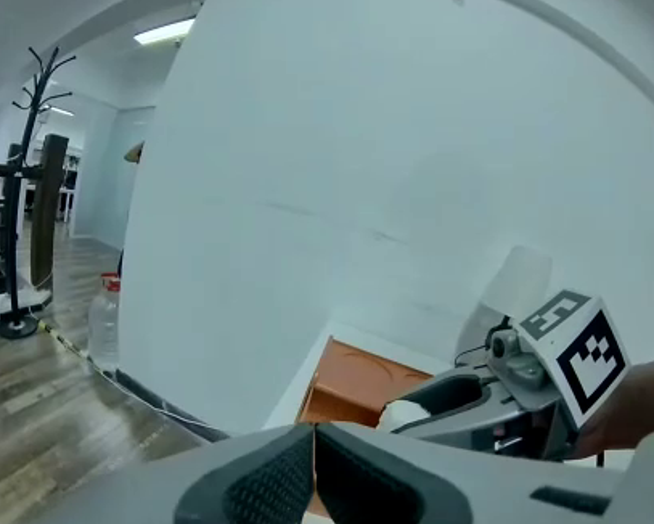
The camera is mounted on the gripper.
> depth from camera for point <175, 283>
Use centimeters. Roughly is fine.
84 cm
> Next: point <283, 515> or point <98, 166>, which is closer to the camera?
point <283, 515>
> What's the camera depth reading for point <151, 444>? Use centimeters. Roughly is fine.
71 cm
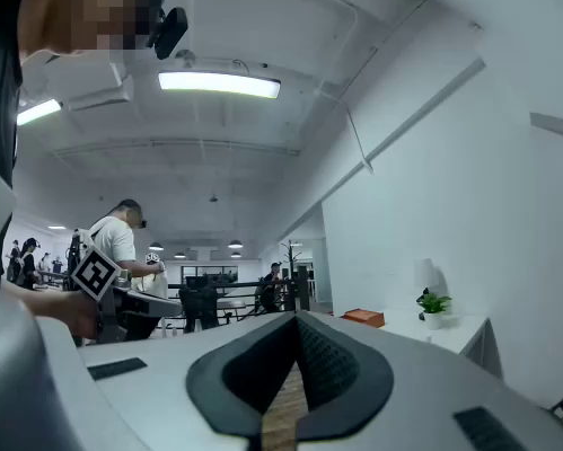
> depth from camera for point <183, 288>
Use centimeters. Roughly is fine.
185 cm
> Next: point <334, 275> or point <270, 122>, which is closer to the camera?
point <334, 275>
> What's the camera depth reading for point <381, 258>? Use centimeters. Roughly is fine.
133 cm
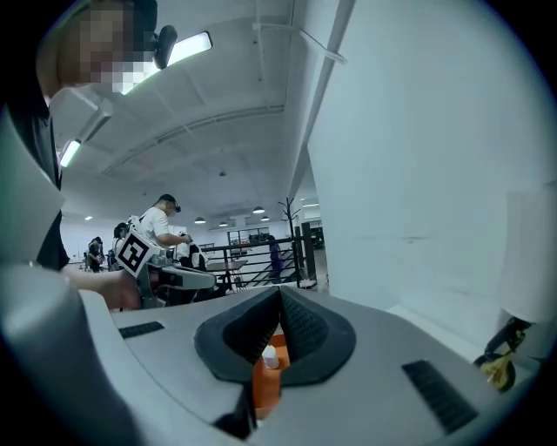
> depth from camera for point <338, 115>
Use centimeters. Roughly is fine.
67 cm
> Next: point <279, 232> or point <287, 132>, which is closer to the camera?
point <287, 132>
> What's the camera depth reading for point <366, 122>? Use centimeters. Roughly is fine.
47 cm
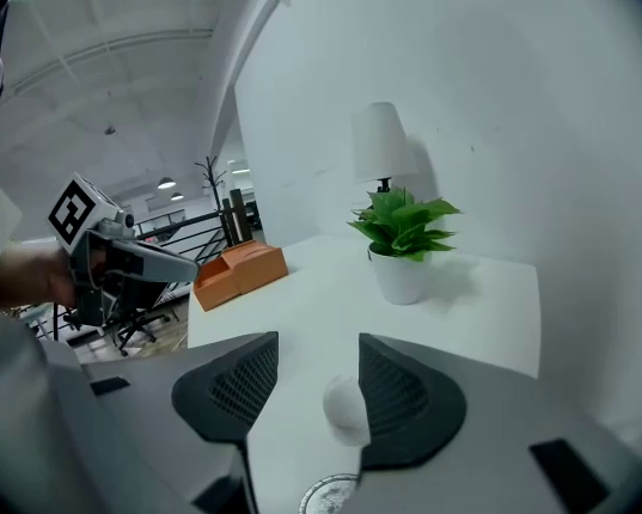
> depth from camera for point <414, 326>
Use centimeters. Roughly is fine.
25 cm
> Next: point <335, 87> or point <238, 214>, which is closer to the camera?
point <335, 87>
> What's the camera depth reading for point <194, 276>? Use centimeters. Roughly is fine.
19 cm
